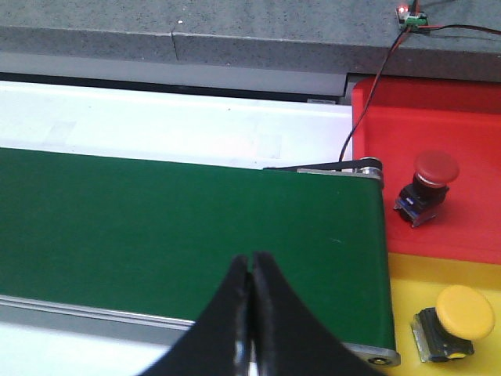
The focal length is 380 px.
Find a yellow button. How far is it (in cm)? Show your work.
Position in the image: (458, 319)
Endpoints: (459, 337), (472, 288)
Span in pixels = √((472 − 459)² + (337 − 288)²) = 51 px
Physical span ≈ 3.7 cm
Depth = focal length × physical span / span in pixels = 380 × 3.7 / 51 = 27.6 cm
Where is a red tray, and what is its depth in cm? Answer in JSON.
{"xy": [462, 133], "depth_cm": 47.1}
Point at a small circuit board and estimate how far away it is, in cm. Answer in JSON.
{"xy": [412, 17], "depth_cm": 44.4}
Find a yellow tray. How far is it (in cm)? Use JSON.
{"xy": [415, 274], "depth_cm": 35.2}
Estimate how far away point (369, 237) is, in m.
0.313
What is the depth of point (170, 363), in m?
0.064
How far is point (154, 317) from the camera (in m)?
0.283
